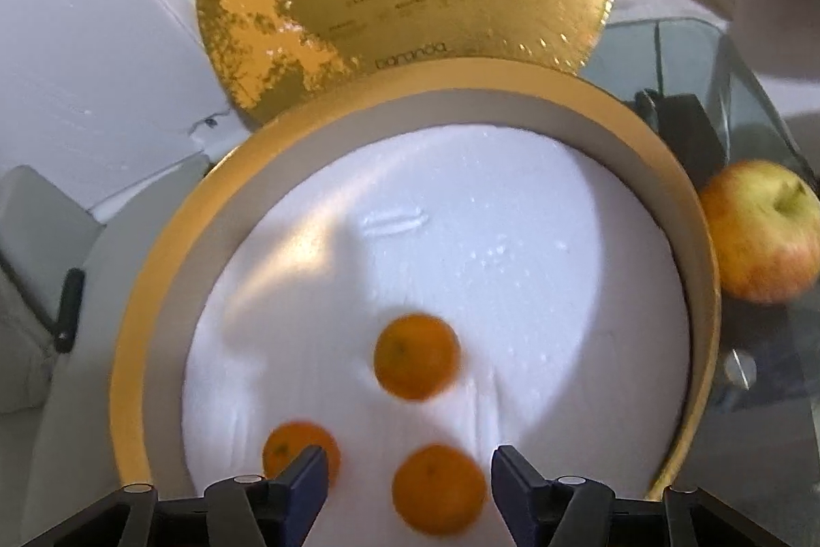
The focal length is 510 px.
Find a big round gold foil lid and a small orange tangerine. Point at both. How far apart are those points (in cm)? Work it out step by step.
Big round gold foil lid: pixel (309, 3), depth ≈ 35.1 cm
Small orange tangerine: pixel (438, 492), depth ≈ 22.8 cm
Gap across the image ≈ 36.7 cm
Depth gap = 35.1 - 22.8 = 12.3 cm
Total distance = √(gap across the image² + depth gap²) = √(36.7² + 12.3²) = 38.7 cm
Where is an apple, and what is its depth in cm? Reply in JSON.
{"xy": [767, 221], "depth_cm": 20.2}
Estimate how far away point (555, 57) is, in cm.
33.0
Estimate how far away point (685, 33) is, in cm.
38.3
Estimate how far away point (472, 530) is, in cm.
24.9
